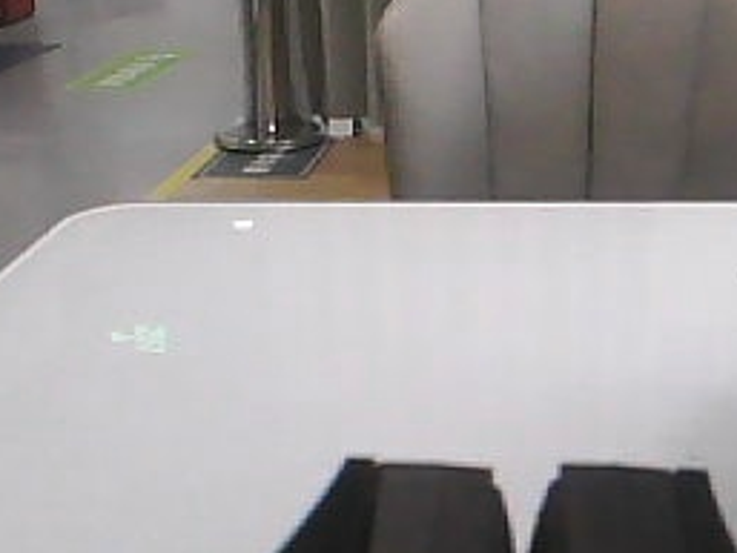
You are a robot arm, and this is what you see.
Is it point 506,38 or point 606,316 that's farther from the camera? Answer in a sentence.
Comparing point 506,38 with point 606,316, the object at greater depth is point 506,38.

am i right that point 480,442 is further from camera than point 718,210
no

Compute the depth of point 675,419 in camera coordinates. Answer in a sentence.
Point 675,419 lies at roughly 61.2 centimetres from the camera.

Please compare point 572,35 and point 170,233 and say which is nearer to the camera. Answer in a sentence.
In the comparison between point 572,35 and point 170,233, the closer to the camera is point 170,233.

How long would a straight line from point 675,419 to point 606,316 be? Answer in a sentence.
Taking depth into account, point 675,419 and point 606,316 are 13.0 centimetres apart.

